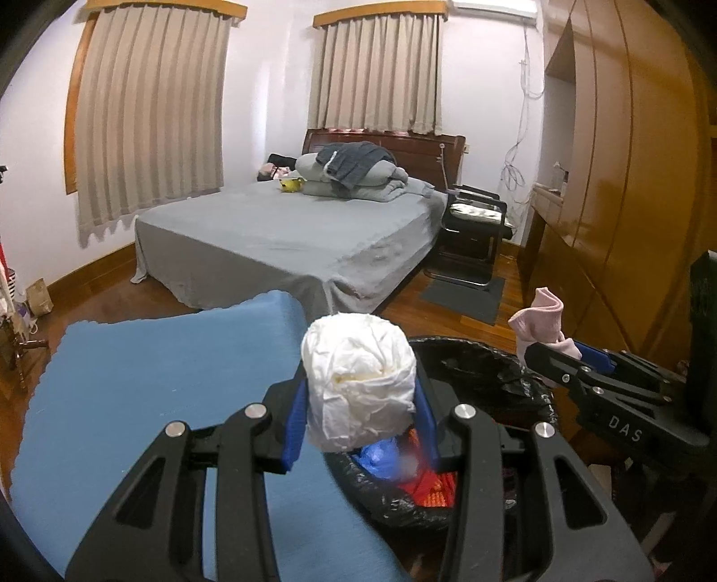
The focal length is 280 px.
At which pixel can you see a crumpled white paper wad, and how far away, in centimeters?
(359, 381), 9.1 centimeters

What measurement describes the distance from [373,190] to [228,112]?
2.030 m

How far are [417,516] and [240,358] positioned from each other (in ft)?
1.146

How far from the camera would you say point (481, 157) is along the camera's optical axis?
2.172m

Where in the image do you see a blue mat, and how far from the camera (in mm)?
(157, 403), 303 mm

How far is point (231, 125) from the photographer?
237.5cm

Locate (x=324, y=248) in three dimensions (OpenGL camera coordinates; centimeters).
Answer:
(-12.6, 15.7, -95.3)

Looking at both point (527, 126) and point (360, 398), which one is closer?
point (360, 398)

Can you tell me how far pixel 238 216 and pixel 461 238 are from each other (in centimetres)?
173.0

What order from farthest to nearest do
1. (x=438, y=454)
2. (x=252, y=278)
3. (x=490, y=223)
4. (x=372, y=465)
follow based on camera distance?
(x=490, y=223) → (x=252, y=278) → (x=372, y=465) → (x=438, y=454)

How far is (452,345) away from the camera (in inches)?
18.24

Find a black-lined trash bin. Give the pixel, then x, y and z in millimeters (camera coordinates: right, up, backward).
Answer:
(475, 358), at (204, -116, -448)

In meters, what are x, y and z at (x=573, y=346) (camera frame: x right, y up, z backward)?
(0.152, -0.038, -0.150)

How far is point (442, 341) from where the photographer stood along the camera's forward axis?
0.465 metres

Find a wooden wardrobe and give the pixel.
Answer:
(628, 179)

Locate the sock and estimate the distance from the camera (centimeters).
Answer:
[540, 323], 15.3 centimeters

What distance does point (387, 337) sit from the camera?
0.103 metres

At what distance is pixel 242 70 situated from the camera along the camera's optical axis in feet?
6.926

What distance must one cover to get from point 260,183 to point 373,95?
146.3cm

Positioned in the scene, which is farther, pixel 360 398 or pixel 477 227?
pixel 477 227

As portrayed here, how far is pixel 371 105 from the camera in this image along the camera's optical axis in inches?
92.25

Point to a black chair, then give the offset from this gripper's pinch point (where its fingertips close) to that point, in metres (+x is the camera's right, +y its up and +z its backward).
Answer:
(475, 224), offset (0.737, 0.474, -1.489)

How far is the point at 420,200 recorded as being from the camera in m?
1.954
